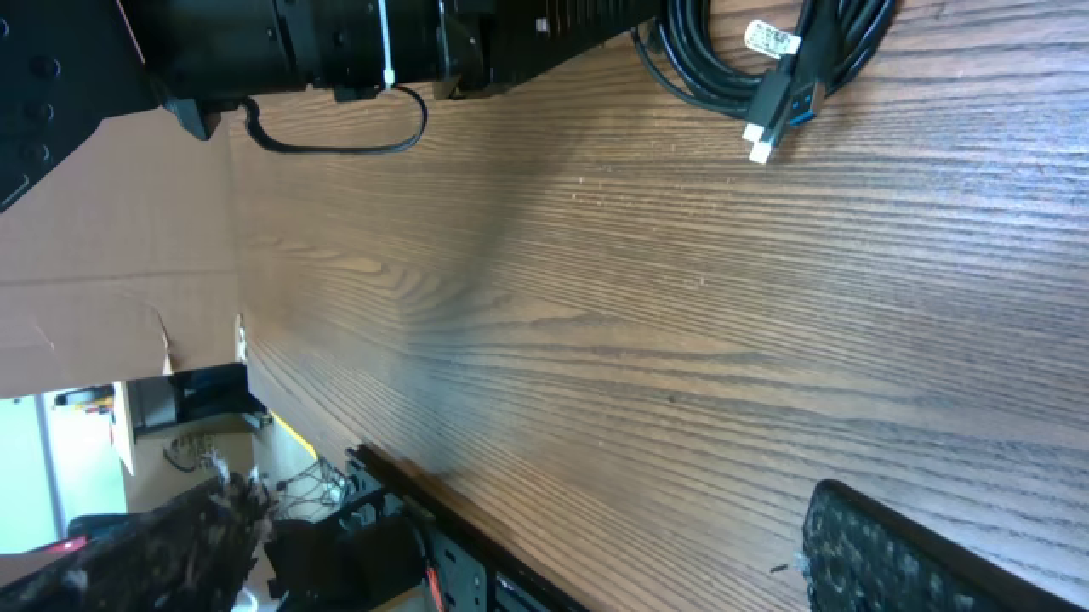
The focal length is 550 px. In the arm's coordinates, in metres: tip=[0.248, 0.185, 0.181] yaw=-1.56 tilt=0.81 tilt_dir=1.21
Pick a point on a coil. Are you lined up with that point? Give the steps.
Coil: at (768, 50)
Where the gripper would land if it went straight down: (864, 336)
Offset right in the image ≈ -0.041 m
Offset up in the image ≈ 0.117 m
Image right, in the arm's axes = (cos(yaw), sin(yaw)) = (cos(-1.56), sin(-1.56)) = (0.011, -1.000)
Image up, in the arm's axes = (-sin(yaw), cos(yaw)) = (1.000, 0.011)
Move = offset right × image right + offset up × image up = -0.041 × (0.011, -1.000) + 0.117 × (1.000, 0.011) = (0.117, 0.042) m
Target = tip + move = (0.248, 0.185) + (0.117, 0.042) = (0.365, 0.227) m
Length of the move = √(0.117² + 0.042²) = 0.124 m
Lined up (within 0.02 m)? 0.124 ≥ 0.02, so no
